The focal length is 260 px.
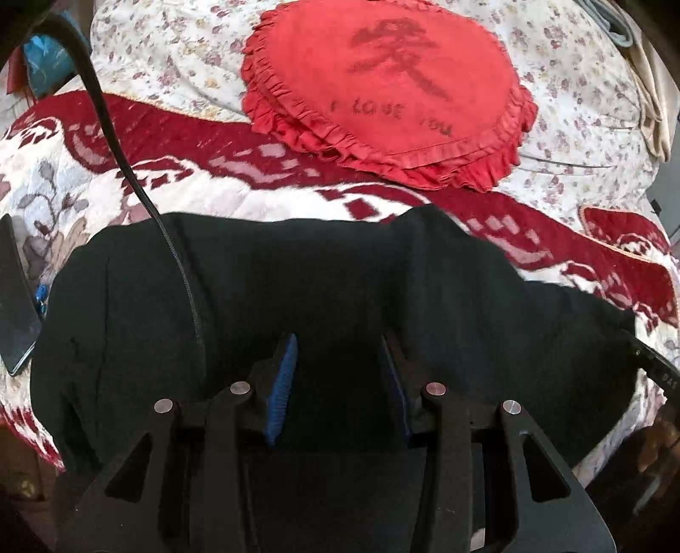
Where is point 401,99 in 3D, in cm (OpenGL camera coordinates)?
(6.7, 18.3, -21.8)

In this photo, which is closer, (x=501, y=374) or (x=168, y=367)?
(x=168, y=367)

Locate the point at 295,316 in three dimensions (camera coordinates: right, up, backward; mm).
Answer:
(-20, -18, -122)

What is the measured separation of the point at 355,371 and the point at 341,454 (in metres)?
0.039

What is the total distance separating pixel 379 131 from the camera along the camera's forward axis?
232mm

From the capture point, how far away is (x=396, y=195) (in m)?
0.218

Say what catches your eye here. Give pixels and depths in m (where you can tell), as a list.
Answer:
- floral sheet [170, 55]
- black cable [128, 170]
- round red ruffled cushion [391, 89]: 0.214 m
- black phone [15, 298]
- black pants [319, 289]: 0.129 m

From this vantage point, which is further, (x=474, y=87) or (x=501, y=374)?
(x=474, y=87)

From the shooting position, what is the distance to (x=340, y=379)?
0.109m

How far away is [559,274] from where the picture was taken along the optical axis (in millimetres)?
209

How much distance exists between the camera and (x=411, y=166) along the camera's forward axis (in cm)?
24.5

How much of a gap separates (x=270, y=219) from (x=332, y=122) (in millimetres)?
137

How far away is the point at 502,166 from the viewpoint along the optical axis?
28.5 centimetres

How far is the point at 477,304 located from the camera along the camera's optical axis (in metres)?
0.138

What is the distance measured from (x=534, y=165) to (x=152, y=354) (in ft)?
1.913

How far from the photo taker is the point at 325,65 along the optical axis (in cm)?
21.0

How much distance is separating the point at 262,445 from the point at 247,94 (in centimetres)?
38.9

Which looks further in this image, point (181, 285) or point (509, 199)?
point (509, 199)
